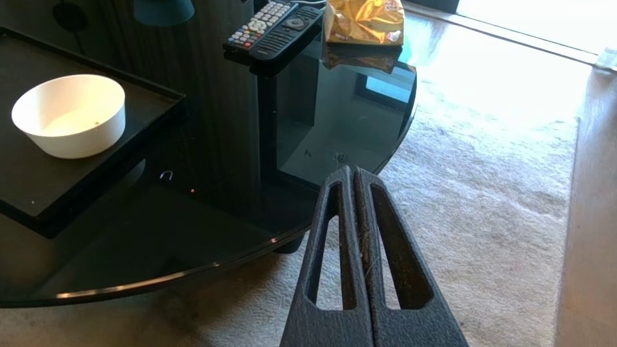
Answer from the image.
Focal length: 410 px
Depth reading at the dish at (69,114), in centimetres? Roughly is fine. approximately 53 cm
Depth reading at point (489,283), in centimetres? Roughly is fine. approximately 90 cm
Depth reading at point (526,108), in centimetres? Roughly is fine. approximately 137 cm
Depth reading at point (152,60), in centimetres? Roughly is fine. approximately 66 cm
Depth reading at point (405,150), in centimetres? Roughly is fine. approximately 120 cm
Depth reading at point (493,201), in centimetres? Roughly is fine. approximately 107 cm
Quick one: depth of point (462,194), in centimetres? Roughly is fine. approximately 109 cm
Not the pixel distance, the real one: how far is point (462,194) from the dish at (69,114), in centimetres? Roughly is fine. approximately 91 cm
